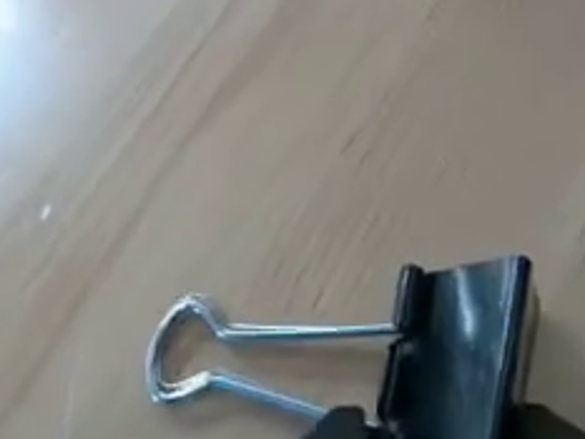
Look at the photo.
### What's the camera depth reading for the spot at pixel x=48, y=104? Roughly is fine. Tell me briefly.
Looks like 16 centimeters.

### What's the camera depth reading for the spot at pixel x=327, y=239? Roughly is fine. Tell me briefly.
Looks like 14 centimeters.

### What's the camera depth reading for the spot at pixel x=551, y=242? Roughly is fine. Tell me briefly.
Looks like 13 centimeters.

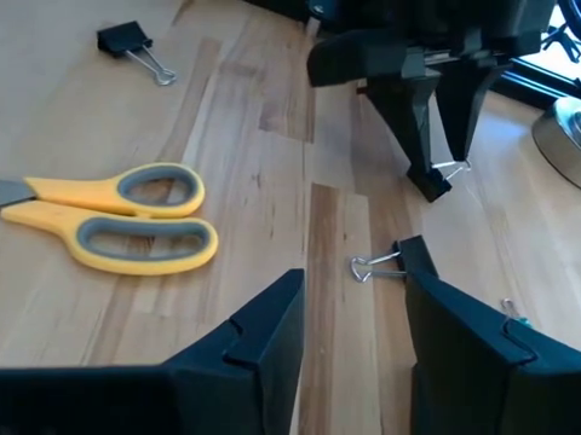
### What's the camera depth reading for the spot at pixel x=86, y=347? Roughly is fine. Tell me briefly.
Looks like 18 centimeters.

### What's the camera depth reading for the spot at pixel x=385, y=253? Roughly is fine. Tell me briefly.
Looks like 26 centimeters.

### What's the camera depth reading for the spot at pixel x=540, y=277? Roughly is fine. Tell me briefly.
Looks like 29 centimeters.

